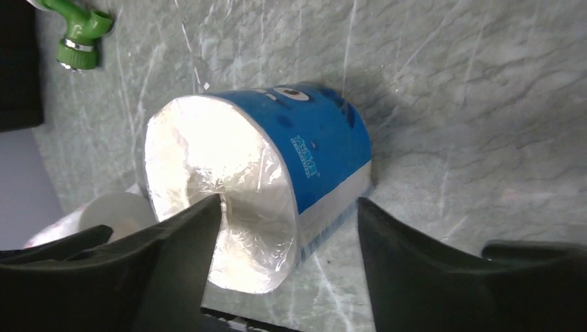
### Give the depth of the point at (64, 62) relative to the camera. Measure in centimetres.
34.8

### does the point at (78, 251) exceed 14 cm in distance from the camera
yep

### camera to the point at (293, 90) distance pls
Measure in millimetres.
176

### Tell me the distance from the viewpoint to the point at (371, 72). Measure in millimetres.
196

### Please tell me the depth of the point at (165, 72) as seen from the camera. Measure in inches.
12.2

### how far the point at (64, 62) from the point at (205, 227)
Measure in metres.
0.356

